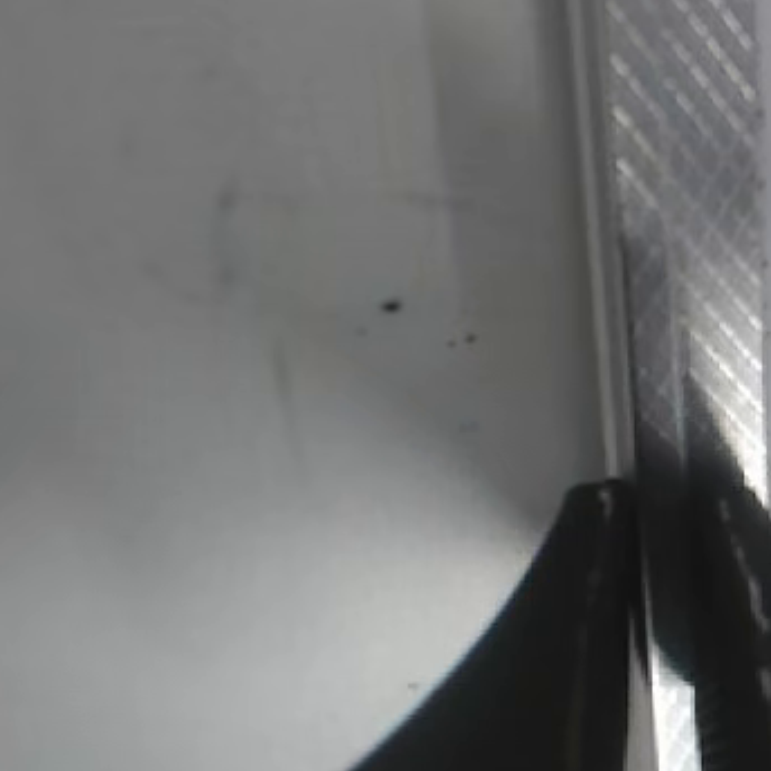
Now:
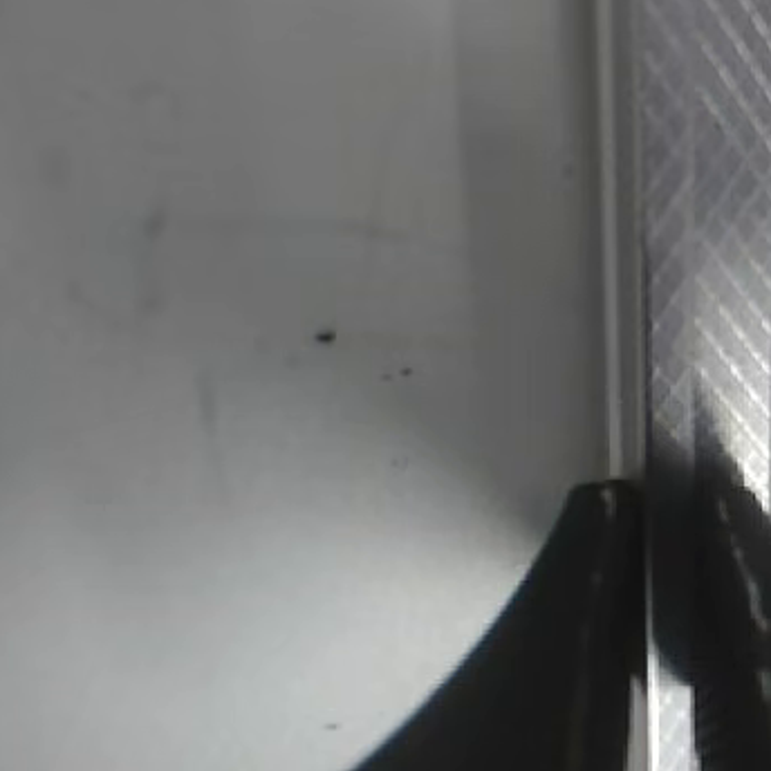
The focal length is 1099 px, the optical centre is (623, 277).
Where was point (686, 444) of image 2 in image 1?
[677, 444]
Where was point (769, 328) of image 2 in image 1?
[758, 324]
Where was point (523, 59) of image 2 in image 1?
[499, 67]
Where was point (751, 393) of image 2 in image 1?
[743, 390]
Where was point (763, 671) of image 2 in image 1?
on the gripper
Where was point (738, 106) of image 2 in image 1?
[713, 104]
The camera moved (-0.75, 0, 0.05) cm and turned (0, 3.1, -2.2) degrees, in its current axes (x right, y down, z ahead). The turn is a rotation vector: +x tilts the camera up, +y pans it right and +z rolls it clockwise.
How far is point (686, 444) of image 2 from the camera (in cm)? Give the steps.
In image 1: (677, 444)
Lens distortion: small
Corrected for the turn = (677, 444) rotated by (0, -3.1, 2.2) degrees = (611, 445)
Shift in x = 611 - 686 = -75 px
Pixels from centre = 611 - 623 = -12 px
Depth = (focal length · move right - pixels from centre · move ahead) / shift = (1099 · (-0.75) - (-12) · 0.05) / (-75) = (-824.25 - (-0.6)) / (-75) = -823.65 / (-75) = 11.0 cm
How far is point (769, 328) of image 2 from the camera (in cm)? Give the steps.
In image 1: (758, 324)
Lens distortion: small
Corrected for the turn = (758, 324) rotated by (0, -3.1, 2.2) degrees = (696, 328)
Shift in x = 696 - 769 = -73 px
Pixels from centre = 696 - 623 = 73 px
Depth = (focal length · move right - pixels from centre · move ahead) / shift = (1099 · (-0.75) - 73 · 0.05) / (-73) = (-824.25 - 3.65) / (-73) = -827.9 / (-73) = 11.3 cm
